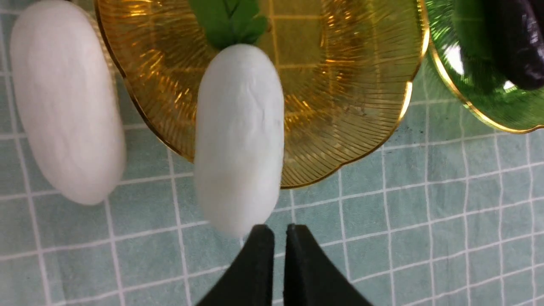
**Question:** Which is the more distant of point x=385, y=186 and point x=133, y=279?
a. point x=133, y=279 b. point x=385, y=186
**Answer:** b

**Question:** Of point x=418, y=116 and point x=320, y=176, which sits deeper in the scene?
a. point x=320, y=176 b. point x=418, y=116
**Answer:** b

**Question:** In this picture, how far from the camera is point x=515, y=219?
a. 43.0 centimetres b. 94.5 centimetres c. 207.9 centimetres
**Answer:** a

**Question:** Find the distance between point x=180, y=101 and the camera.
a. 16.5 centimetres b. 27.8 centimetres
**Answer:** b

**Question:** Camera-to-point x=523, y=186 range?
a. 74.7 centimetres b. 43.1 centimetres
**Answer:** b

**Question:** For the log: distance between point x=320, y=176 and point x=418, y=116?
a. 12.8 centimetres b. 7.1 centimetres
**Answer:** a

**Question:** How far would I have to move to get from point x=385, y=186 to point x=515, y=219 in a straight line?
a. 4.8 centimetres b. 36.9 centimetres c. 9.5 centimetres d. 18.7 centimetres
**Answer:** d

**Question:** What's the length of the vector from point x=523, y=186 to point x=133, y=279?
a. 9.1 centimetres b. 41.4 centimetres c. 19.4 centimetres d. 88.2 centimetres
**Answer:** b

